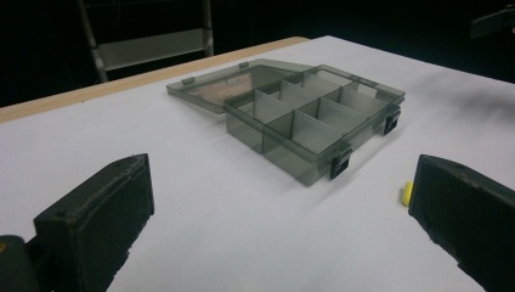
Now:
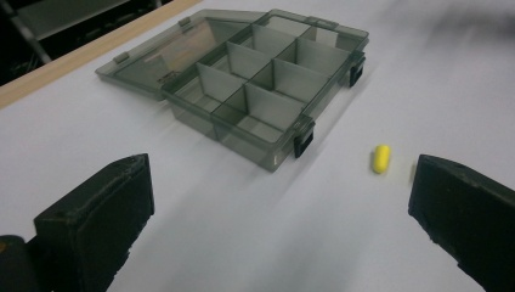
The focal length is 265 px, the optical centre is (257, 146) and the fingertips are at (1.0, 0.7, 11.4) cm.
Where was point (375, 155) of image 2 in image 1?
[404, 190]
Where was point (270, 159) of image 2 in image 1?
[309, 173]
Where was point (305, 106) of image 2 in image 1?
[346, 134]
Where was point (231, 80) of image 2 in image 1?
[283, 107]
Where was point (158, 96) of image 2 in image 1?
[218, 110]
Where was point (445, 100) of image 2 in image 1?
[473, 160]
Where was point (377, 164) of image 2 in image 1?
[404, 198]
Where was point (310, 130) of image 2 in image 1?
[347, 156]
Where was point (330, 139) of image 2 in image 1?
[363, 172]
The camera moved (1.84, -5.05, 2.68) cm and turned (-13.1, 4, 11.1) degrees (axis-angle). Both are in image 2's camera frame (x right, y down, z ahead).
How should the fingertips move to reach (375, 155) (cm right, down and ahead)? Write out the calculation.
Same point in image 1: (404, 190)
Lens distortion: small
With the camera's turn undone = (404, 190) rotated by (13.1, -4, -11.1) degrees = (380, 103)
Parallax in y = 103 − 155 = -52 px
Pixels from centre = 103 − 146 = -43 px
Depth = (focal length × move down − pixels from centre × move ahead) ÷ parallax = (265 × (-5.05) − (-43) × 2.68) ÷ (-52) = (-1338.25 − (-115.24)) ÷ (-52) = -1223.01 ÷ (-52) = 23.5 cm
Right of the camera = (x − centre x) × depth ÷ focal length = (375 − 257) × 23.5 ÷ 265 = 10.5 cm
Down from the camera = (y − centre y) × depth ÷ focal length = (155 − 146) × 23.5 ÷ 265 = 0.8 cm
Offset = (right, down, depth) − fingertips = (10.5, 0.8, 23.5) − (1.0, 0.7, 11.4) = (9.5, 0.1, 12.1) cm
Between the fingers? no
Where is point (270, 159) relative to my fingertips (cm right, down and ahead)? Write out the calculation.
Same point in image 1: (309, 173)
Lens distortion: small
With the camera's turn undone = (309, 173) rotated by (13.1, -4, -11.1) degrees = (289, 104)
Parallax in y = 104 − 159 = -55 px
Pixels from centre = 104 − 146 = -42 px
Depth = (focal length × move down − pixels from centre × move ahead) ÷ parallax = (265 × (-5.05) − (-42) × 2.68) ÷ (-55) = (-1338.25 − (-112.56)) ÷ (-55) = -1225.69 ÷ (-55) = 22.3 cm
Right of the camera = (x − centre x) × depth ÷ focal length = (270 − 257) × 22.3 ÷ 265 = 1.1 cm
Down from the camera = (y − centre y) × depth ÷ focal length = (159 − 146) × 22.3 ÷ 265 = 1.1 cm
Offset = (right, down, depth) − fingertips = (1.1, 1.1, 22.3) − (1.0, 0.7, 11.4) = (0.1, 0.4, 10.9) cm
Between the fingers? no
